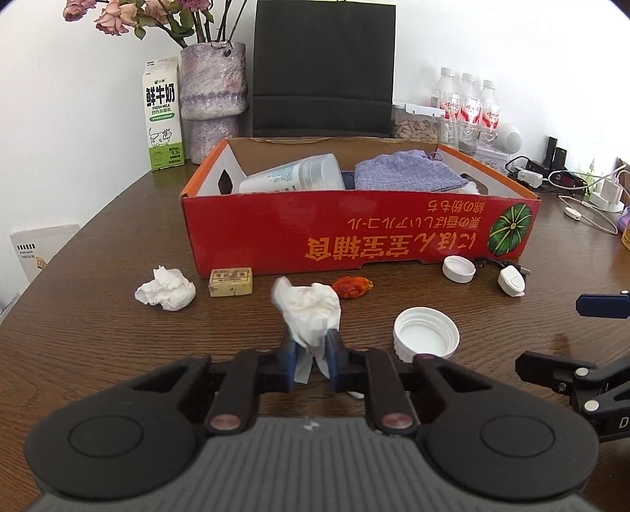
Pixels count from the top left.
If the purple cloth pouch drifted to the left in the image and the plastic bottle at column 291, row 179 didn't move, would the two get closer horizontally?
yes
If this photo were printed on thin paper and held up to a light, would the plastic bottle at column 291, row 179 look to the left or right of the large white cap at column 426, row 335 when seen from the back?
right
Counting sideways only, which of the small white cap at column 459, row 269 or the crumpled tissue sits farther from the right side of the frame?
the crumpled tissue
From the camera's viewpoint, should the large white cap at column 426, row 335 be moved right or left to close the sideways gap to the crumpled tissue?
left
